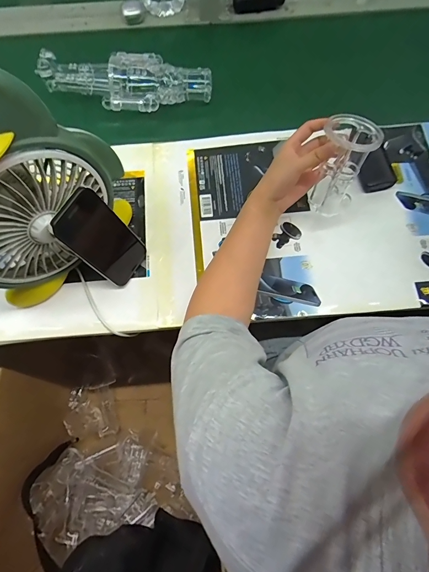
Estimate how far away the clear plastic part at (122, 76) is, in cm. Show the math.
Opposite edges: (34, 72), (212, 81)
Actual size: about 32.7 cm
Size in pixels = sqrt((212 - 34)^2 + (81 - 72)^2) = 178 px
Focal length: about 330 px
Distance = focal length * actual size / size in pixels = 330 * 32.7 / 178 = 60.6 cm
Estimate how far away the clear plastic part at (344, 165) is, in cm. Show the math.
Opposite edges: (370, 120), (311, 210)
Actual size: about 14.7 cm
Size in pixels = sqrt((370 - 311)^2 + (210 - 120)^2) = 108 px
Distance = focal length * actual size / size in pixels = 330 * 14.7 / 108 = 44.9 cm
